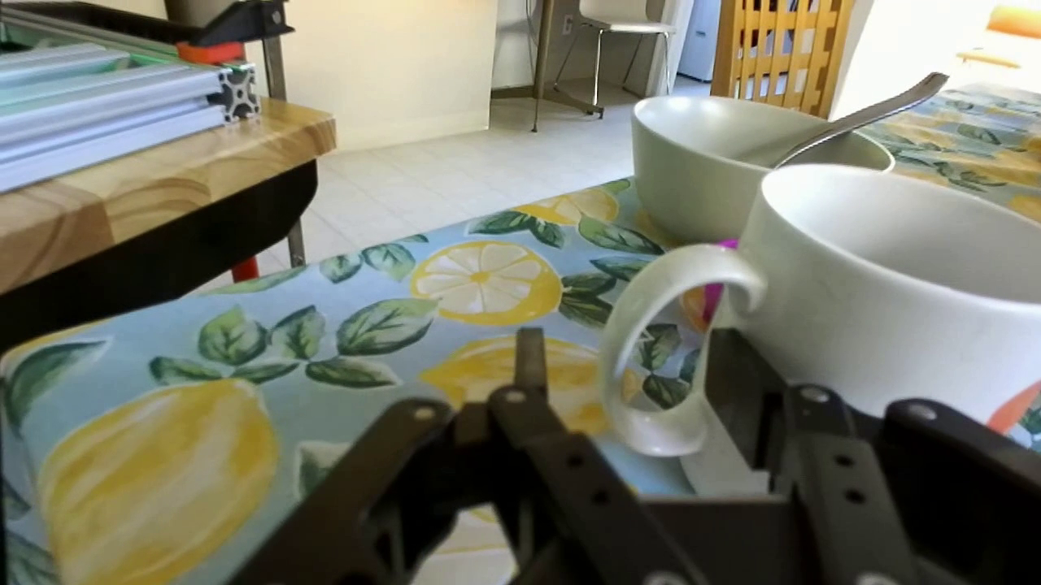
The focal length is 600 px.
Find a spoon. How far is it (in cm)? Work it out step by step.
Pixel: (862, 121)
Edge pixels: (778, 160), (949, 77)
Size in the image = sqrt((949 - 778)^2 + (160 - 77)^2) = 190 px
Real size: about 12.5 cm
Depth = focal length * real size / size in the image = 600 * 12.5 / 190 = 39.5 cm
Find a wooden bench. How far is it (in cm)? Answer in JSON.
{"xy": [163, 188], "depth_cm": 34.7}
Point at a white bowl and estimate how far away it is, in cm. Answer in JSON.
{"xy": [691, 178], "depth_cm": 31.1}
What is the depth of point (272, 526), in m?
0.168
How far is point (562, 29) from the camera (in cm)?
356.5
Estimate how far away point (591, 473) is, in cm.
9.3
